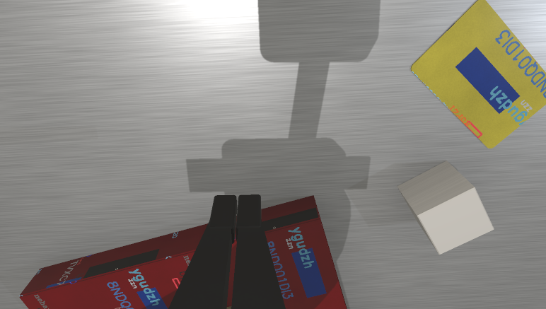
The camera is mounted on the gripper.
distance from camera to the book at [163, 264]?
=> Maybe 25.0 cm.
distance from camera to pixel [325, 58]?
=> Maybe 22.2 cm.
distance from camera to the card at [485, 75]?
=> Maybe 22.9 cm.
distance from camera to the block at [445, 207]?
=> Maybe 22.6 cm.
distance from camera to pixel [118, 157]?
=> Maybe 24.5 cm.
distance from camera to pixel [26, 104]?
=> Maybe 22.7 cm.
